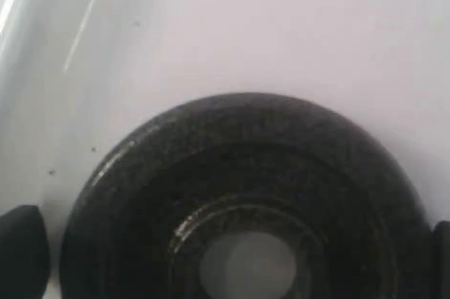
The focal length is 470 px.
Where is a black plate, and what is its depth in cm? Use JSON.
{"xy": [245, 265], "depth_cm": 11.0}
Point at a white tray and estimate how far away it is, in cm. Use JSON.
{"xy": [321, 34], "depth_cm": 10.7}
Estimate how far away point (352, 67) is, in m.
0.108
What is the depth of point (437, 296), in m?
0.101
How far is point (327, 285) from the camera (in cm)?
10.4
